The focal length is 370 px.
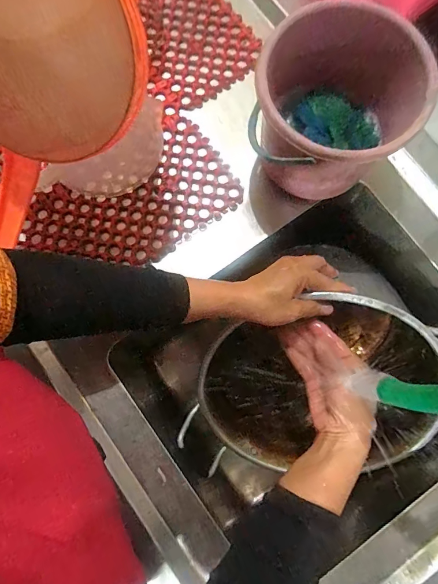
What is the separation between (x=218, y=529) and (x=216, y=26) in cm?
65.2

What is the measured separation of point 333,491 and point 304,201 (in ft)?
1.108

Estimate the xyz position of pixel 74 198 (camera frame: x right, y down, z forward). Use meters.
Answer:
(-0.185, -0.119, 0.481)

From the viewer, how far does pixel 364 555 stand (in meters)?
0.407

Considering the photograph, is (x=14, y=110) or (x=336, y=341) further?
(x=336, y=341)

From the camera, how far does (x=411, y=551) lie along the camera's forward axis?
0.409 meters

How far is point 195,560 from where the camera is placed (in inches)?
15.85

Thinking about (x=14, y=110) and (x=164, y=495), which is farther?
(x=164, y=495)

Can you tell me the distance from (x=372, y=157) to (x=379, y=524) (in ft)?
1.312

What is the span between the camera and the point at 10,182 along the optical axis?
405 millimetres

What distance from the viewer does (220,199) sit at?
487 mm

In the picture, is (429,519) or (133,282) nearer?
(133,282)

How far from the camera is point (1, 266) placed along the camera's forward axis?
0.914 feet

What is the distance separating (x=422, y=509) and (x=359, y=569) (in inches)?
3.83

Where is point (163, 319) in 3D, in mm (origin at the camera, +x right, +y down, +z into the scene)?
(-57, 29, 385)

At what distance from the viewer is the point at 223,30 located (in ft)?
1.765

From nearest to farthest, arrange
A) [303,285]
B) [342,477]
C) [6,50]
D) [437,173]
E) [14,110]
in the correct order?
[6,50] → [14,110] → [342,477] → [303,285] → [437,173]

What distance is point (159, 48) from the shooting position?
0.532 meters

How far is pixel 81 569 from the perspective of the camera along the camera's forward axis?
0.594ft

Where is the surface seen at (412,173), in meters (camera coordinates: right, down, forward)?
(0.257, -0.157, 0.505)

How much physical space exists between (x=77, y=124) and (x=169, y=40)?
1.003 feet

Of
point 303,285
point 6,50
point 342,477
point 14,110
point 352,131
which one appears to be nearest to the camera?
point 6,50

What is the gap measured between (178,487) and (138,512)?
0.049 meters
